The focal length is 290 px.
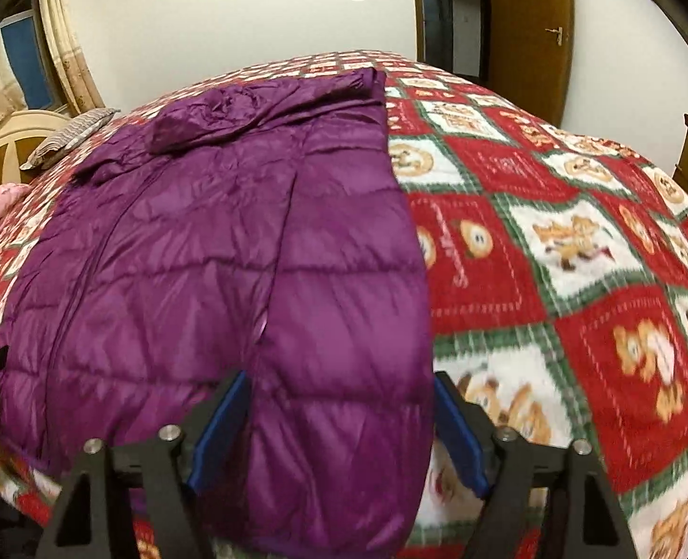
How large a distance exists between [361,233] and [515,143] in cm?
22.9

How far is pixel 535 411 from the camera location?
88 millimetres

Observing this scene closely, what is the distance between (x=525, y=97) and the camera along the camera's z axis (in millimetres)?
1651

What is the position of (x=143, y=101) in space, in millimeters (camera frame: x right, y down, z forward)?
(-1415, -1329, 1425)

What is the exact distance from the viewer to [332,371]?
9.4cm

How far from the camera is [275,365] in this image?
9.4 cm

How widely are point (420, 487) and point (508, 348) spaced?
0.224 ft

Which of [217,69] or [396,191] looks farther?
[217,69]

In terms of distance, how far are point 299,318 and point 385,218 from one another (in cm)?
6.7

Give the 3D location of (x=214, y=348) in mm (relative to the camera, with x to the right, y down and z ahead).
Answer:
(-49, 26, 100)

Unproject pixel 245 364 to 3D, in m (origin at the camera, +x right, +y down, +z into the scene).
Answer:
(-0.036, 0.030, 0.098)

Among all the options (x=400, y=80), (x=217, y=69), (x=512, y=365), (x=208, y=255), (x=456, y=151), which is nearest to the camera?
(x=512, y=365)

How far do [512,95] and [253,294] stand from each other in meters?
2.780

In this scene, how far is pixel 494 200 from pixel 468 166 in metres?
0.045

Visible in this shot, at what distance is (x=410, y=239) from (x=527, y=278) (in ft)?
0.219

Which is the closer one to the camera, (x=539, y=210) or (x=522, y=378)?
(x=522, y=378)

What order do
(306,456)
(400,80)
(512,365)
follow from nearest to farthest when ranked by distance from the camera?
(306,456)
(512,365)
(400,80)

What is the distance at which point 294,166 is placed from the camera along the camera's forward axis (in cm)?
18.1

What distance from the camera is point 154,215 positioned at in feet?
0.547

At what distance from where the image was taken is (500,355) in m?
0.106

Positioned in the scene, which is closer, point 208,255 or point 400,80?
point 208,255

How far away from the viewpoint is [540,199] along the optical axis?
170 mm

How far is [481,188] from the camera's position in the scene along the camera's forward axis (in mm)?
177
